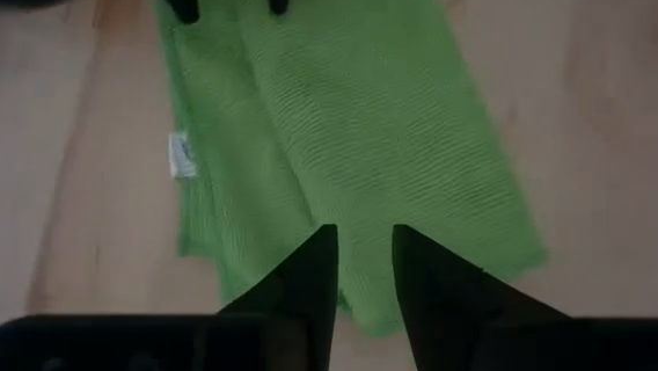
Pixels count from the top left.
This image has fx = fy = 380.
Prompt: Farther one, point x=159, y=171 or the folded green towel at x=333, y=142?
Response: point x=159, y=171

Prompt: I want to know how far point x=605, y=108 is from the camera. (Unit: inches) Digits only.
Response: 6.1

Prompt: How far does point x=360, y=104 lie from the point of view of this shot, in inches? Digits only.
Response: 6.1

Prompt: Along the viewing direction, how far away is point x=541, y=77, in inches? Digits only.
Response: 6.3

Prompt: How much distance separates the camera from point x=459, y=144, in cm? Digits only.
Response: 14.8

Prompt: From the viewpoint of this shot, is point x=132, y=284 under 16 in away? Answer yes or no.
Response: Yes

